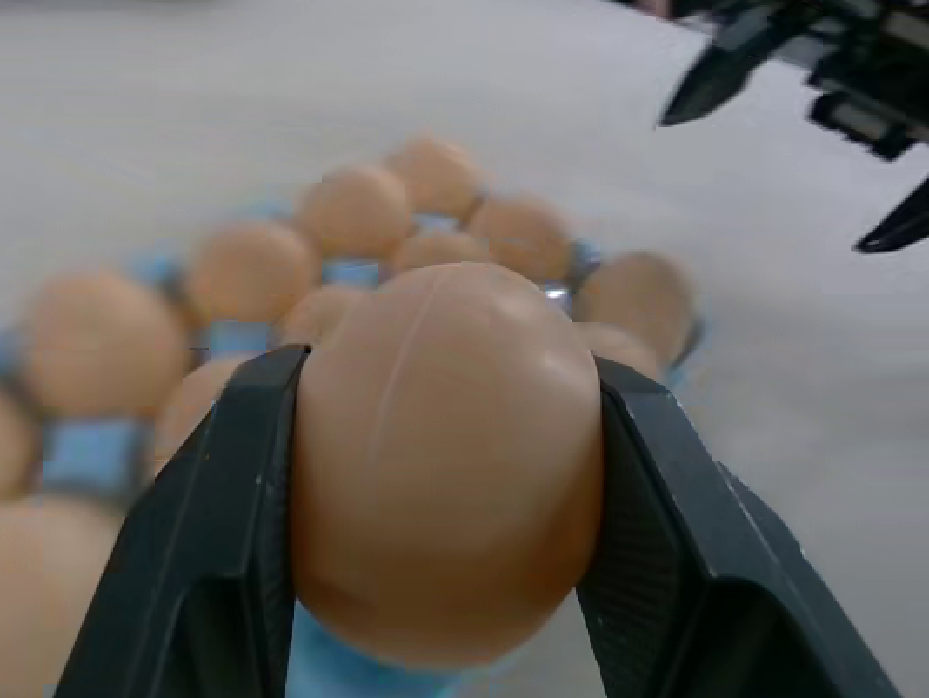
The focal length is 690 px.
Estimate depth: the egg at [444, 512].
[A] 0.071 metres
[B] 0.109 metres
Answer: [A] 0.071 metres
Do you know how wide the egg at [444, 512] is?
[A] 0.034 metres
[B] 0.053 metres
[C] 0.082 metres
Answer: [A] 0.034 metres
